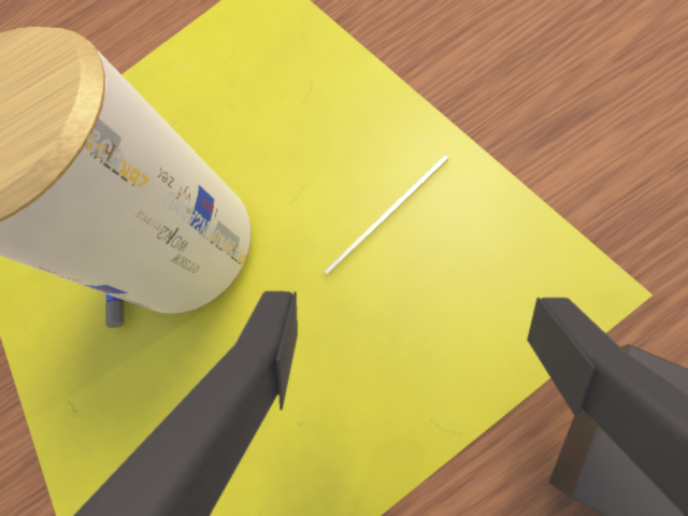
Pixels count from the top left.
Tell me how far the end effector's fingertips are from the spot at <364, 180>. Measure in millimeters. 107
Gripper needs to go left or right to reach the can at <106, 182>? left
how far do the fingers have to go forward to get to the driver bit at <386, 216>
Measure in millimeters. 85
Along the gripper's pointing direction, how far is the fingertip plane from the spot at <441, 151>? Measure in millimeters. 108
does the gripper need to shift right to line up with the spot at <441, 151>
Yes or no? Yes.
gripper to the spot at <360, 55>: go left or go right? left
